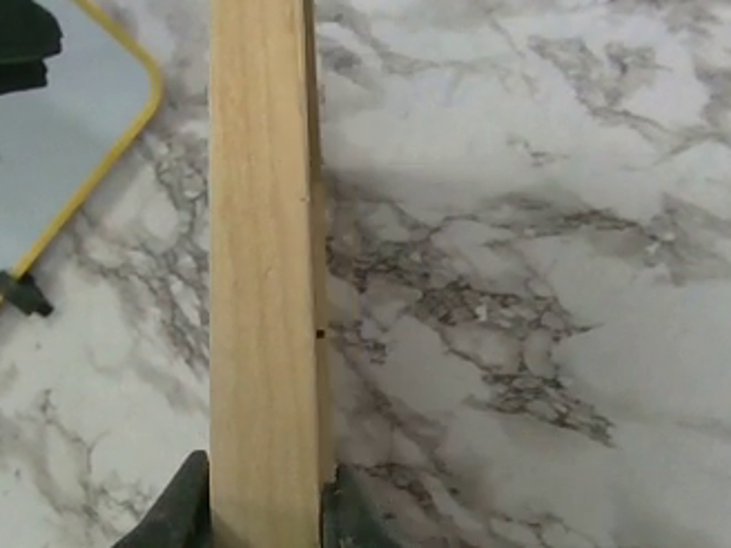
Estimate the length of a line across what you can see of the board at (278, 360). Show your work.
Actual size: about 1.5 cm
Opposite edges: (209, 361), (323, 360)
Apparent size = sqrt((323 - 209)^2 + (361 - 360)^2) = 114 px
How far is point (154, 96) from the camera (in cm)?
53.9
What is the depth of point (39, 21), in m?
0.274
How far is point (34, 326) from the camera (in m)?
0.567
